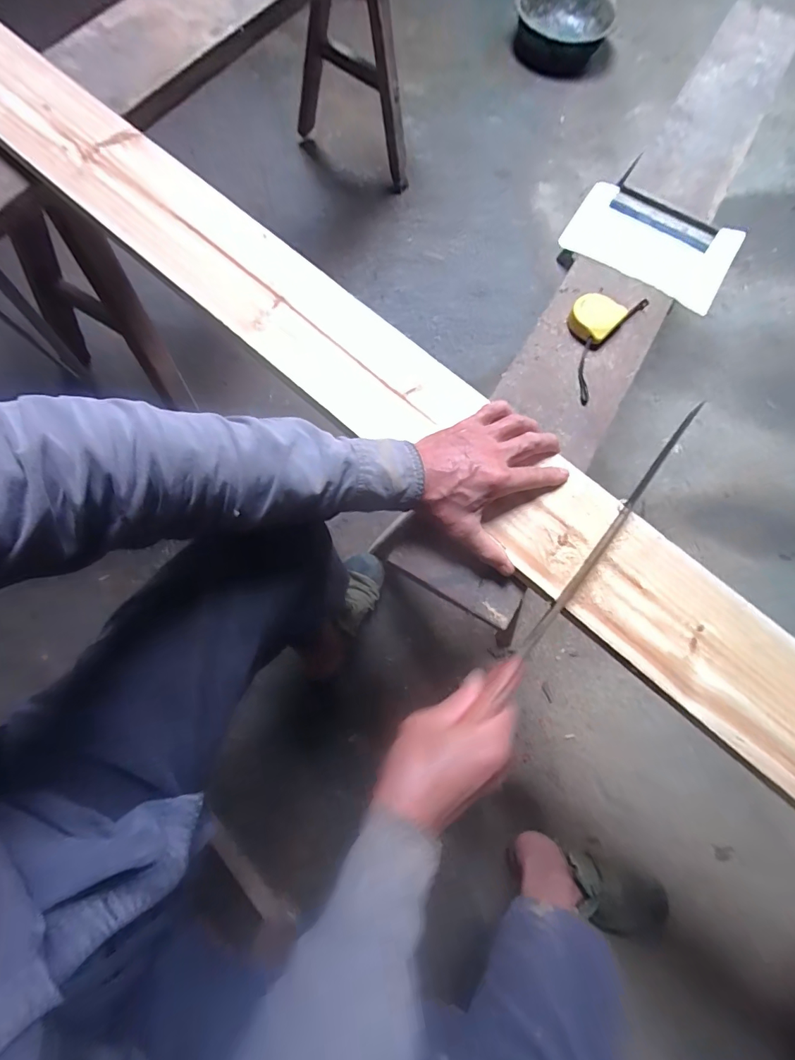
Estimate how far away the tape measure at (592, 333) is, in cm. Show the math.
Edge pixels: (647, 298), (582, 405)
Real size ≈ 14.9 cm
Apparent size = √((647 − 582)² + (405 − 298)²) = 125 px
Focal length ≈ 450 px
Depth = focal length × real size ÷ apparent size = 450 × 14.9 ÷ 125 = 53.6 cm
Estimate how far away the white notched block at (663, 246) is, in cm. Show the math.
Edge pixels: (586, 196), (729, 268)
Real size ≈ 21.6 cm
Apparent size = √((729 − 586)² + (268 − 196)²) = 160 px
Depth = focal length × real size ÷ apparent size = 450 × 21.6 ÷ 160 = 60.8 cm
